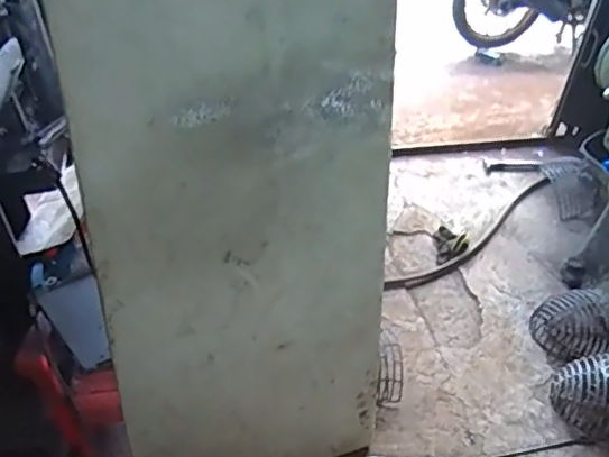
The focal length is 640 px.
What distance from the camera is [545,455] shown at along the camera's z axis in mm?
1594

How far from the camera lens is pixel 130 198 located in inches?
44.74

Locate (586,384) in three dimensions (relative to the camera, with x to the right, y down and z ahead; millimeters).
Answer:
(756, 423, 1665)

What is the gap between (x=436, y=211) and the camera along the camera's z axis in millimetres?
2340

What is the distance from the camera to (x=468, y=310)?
1989mm

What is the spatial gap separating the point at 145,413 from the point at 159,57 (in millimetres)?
698

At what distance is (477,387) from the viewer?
1765mm

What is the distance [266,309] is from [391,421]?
57.5 cm

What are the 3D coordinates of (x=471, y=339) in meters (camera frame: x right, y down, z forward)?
(0.506, 0.343, 1.902)

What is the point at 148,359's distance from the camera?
1.26m

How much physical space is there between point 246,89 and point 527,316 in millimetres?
1234

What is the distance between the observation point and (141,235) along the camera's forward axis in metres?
1.17

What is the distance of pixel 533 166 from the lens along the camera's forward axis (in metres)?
2.51

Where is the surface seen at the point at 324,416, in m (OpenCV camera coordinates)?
(0.050, 0.461, 1.514)

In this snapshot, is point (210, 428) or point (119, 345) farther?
point (210, 428)

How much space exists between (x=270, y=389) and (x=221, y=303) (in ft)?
0.87

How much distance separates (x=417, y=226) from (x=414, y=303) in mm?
358

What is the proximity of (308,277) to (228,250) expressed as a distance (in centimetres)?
19.6

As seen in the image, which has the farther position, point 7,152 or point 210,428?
point 210,428

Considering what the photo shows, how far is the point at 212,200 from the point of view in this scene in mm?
1206
